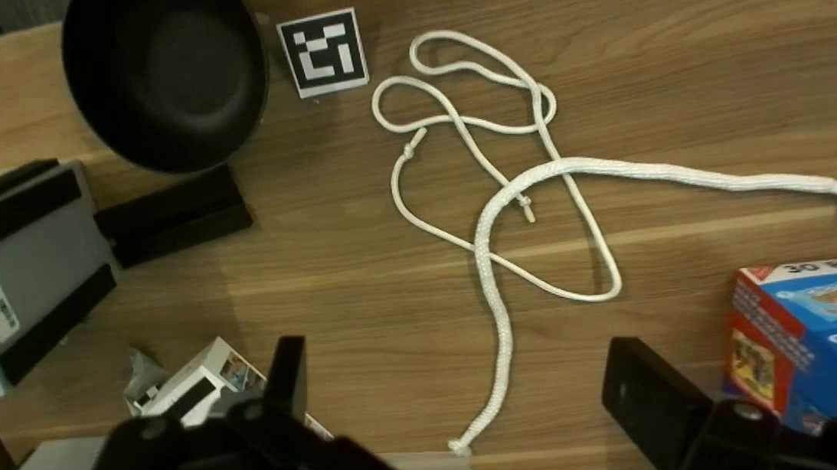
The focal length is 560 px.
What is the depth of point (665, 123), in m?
0.50
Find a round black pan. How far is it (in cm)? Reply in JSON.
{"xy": [167, 83], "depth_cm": 52.9}
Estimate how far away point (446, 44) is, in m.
0.49
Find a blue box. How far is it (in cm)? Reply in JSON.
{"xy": [789, 344], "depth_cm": 47.7}
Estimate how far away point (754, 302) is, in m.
0.53
